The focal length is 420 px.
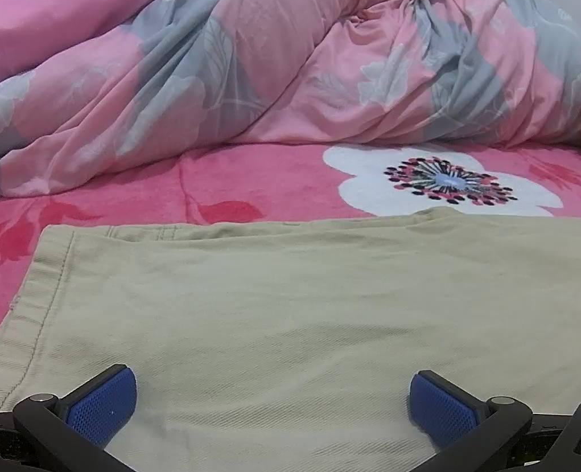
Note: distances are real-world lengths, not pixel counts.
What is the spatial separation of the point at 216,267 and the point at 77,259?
0.07m

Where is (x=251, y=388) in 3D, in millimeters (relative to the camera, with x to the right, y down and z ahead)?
(-13, 52, 139)

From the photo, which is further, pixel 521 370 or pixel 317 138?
pixel 317 138

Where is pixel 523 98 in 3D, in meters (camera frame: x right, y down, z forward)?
(0.319, -0.194, 0.505)

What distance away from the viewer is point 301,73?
0.48m

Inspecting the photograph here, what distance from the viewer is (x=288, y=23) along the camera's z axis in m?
0.45

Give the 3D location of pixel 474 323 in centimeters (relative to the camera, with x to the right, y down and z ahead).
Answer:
(8.3, 3.7, 17.7)

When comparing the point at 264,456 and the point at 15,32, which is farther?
the point at 15,32

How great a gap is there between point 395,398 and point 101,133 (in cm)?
34.5

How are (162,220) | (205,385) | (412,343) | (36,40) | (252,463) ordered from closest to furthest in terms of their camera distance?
(252,463) < (205,385) < (412,343) < (162,220) < (36,40)

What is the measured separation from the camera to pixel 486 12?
1.673 ft

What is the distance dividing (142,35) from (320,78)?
0.21 m

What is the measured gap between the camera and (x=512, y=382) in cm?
14.4

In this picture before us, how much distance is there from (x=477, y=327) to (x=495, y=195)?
245 mm

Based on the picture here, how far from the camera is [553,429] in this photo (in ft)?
0.25

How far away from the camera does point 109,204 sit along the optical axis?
1.096 feet

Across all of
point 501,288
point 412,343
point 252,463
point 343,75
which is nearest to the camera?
point 252,463

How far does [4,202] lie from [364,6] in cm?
53.8

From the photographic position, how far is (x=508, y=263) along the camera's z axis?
0.22 m

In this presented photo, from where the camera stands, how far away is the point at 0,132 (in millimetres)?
343

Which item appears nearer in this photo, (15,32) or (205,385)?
(205,385)

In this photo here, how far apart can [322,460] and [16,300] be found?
14.7 centimetres

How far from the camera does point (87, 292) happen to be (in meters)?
0.17
